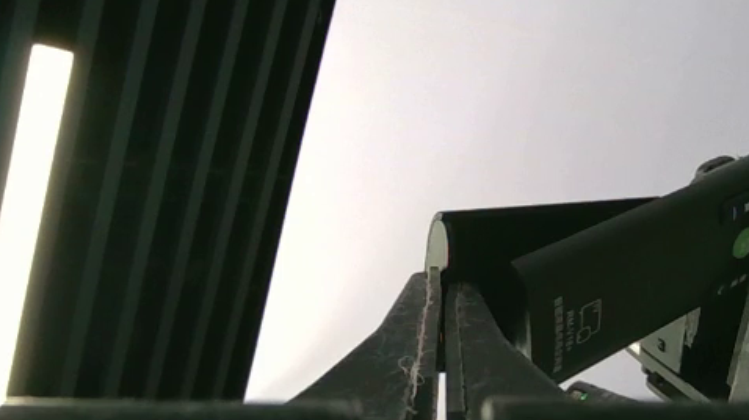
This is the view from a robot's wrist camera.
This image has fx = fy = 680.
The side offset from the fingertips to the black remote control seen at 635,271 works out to 5 centimeters to the right.
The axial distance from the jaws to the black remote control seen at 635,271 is 1 centimeter.
